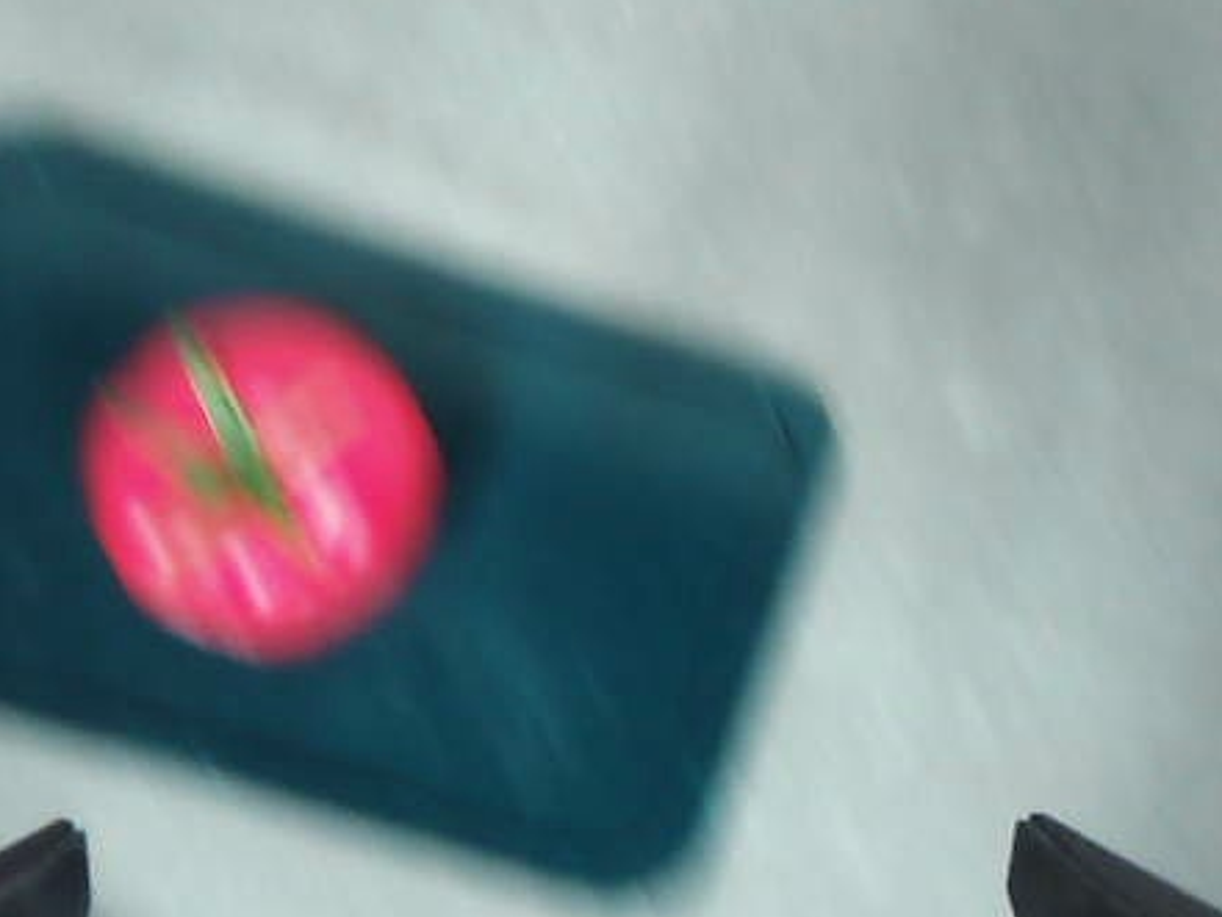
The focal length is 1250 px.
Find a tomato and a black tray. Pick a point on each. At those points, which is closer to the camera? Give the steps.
Tomato: at (264, 477), depth: about 28.0 cm
Black tray: at (536, 713), depth: about 34.7 cm
Depths: 28.0 < 34.7
Answer: tomato
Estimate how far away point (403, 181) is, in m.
0.358
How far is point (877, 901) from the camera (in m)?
0.356
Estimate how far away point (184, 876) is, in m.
0.338
